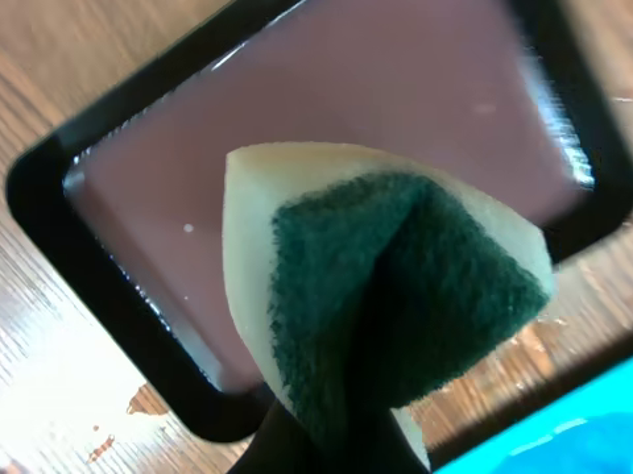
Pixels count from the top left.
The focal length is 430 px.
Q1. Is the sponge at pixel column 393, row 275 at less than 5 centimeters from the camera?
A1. no

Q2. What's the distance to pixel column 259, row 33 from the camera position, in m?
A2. 0.222 meters

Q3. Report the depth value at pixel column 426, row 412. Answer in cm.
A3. 27.9 centimeters

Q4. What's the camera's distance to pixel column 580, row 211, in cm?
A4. 23.2 centimeters

